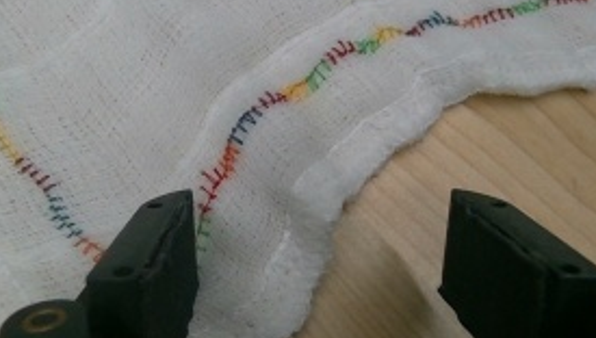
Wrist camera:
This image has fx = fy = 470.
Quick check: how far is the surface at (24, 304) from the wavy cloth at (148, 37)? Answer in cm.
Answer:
Approx. 7.6 centimeters
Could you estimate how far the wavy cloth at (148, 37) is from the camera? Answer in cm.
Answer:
Approx. 13.2 centimeters
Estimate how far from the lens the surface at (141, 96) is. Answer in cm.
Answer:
Approx. 12.4 centimeters
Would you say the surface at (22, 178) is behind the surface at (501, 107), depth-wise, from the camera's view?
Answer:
No
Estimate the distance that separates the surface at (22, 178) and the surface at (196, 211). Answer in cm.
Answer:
Approx. 4.2 centimeters
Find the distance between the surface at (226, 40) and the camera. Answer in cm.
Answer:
Approx. 13.5 centimeters
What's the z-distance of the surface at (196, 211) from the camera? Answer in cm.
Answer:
Approx. 11.4 centimeters
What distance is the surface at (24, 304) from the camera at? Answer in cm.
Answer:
Approx. 9.9 centimeters
